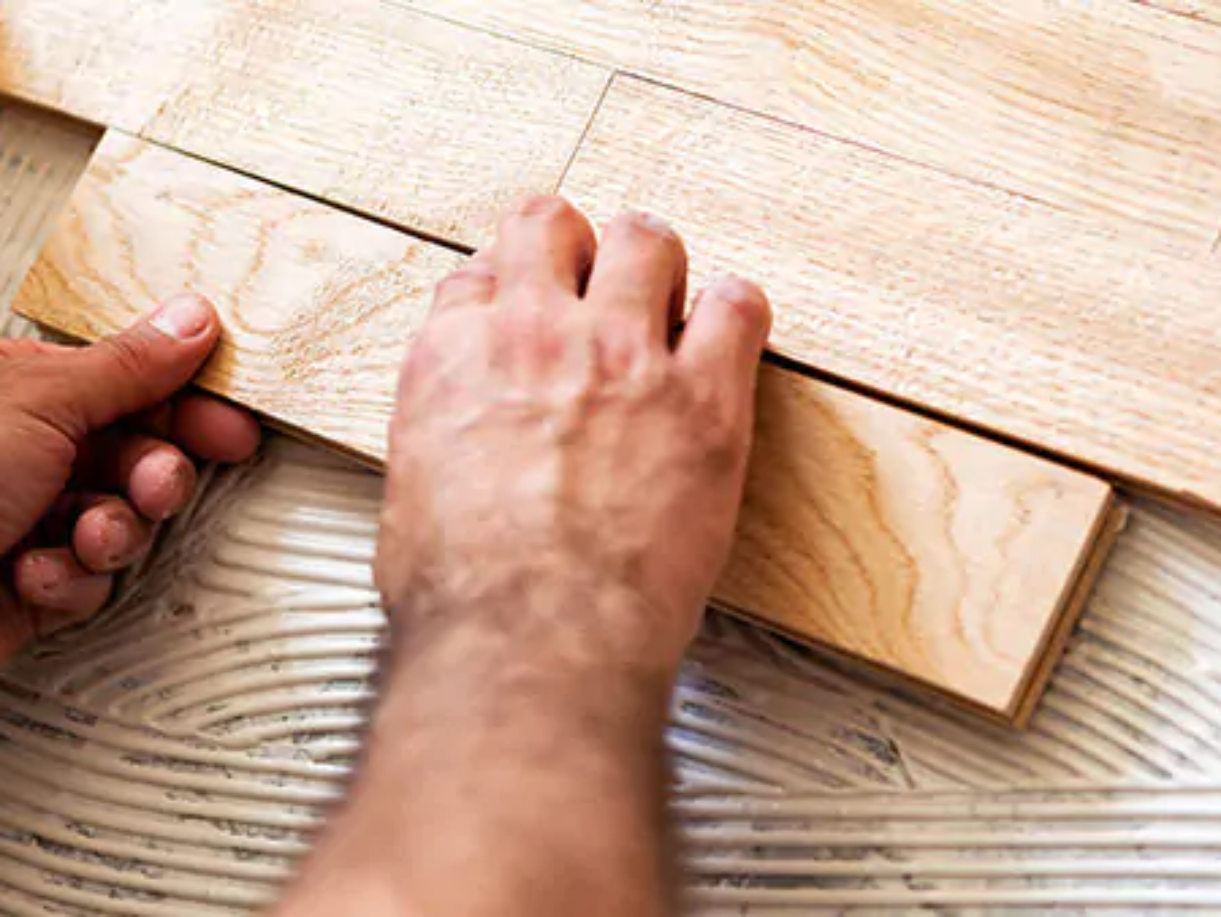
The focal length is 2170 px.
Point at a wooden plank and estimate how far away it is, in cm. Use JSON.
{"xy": [815, 484], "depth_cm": 56.8}
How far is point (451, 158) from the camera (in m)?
0.619
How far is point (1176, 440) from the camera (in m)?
0.557
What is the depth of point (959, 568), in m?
0.556
